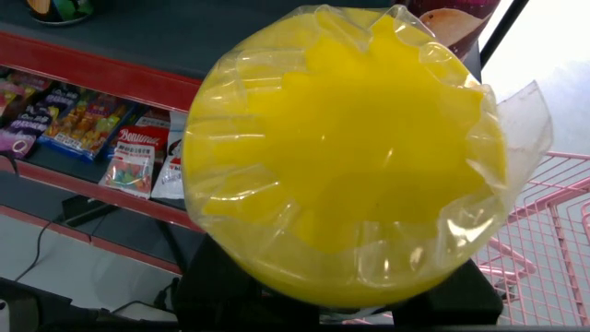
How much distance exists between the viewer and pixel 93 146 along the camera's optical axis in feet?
2.362

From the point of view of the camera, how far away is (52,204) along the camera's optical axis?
1.081 m

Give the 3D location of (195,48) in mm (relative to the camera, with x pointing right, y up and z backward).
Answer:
(-105, 128, -326)

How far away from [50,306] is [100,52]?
0.273 m

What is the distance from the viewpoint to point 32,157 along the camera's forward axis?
0.728 metres

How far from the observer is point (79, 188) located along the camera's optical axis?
2.366ft

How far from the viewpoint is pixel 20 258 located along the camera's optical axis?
1.075 metres

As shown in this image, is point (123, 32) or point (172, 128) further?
point (172, 128)

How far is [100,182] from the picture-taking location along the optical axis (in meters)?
0.700

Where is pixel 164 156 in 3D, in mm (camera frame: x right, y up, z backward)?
(-304, 24, -716)

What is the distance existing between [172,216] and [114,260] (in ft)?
1.889

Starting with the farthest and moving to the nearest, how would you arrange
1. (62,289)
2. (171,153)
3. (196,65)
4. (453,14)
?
(62,289) → (171,153) → (196,65) → (453,14)

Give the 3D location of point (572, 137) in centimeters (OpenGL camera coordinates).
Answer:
(154.4, 15.8, -164.4)

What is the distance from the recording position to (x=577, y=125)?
1.677 meters

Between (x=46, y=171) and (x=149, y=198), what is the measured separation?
271 millimetres

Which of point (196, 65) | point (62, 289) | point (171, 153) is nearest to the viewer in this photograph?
point (196, 65)

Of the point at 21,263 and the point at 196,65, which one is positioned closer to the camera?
the point at 196,65

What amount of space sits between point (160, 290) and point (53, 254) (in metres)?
0.433

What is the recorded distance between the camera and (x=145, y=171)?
0.695 metres

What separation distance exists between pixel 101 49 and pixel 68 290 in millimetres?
1078

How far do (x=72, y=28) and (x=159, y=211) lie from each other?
0.446 m

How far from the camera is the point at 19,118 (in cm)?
77.3

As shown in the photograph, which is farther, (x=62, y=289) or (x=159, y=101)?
(x=62, y=289)
